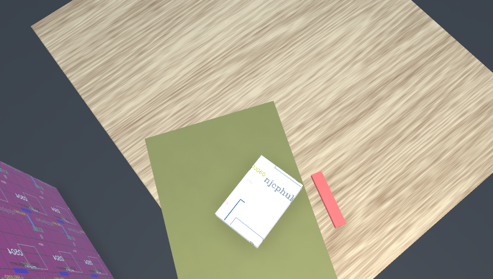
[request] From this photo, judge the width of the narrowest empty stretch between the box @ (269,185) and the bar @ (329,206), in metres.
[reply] about 0.029 meters
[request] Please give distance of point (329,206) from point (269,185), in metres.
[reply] about 0.125 meters
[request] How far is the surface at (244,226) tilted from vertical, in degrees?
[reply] about 90°
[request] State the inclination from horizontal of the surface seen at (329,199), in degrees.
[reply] about 0°
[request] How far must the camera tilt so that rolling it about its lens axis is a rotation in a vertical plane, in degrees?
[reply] about 71°
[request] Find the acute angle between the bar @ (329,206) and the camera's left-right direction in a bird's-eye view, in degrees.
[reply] about 68°
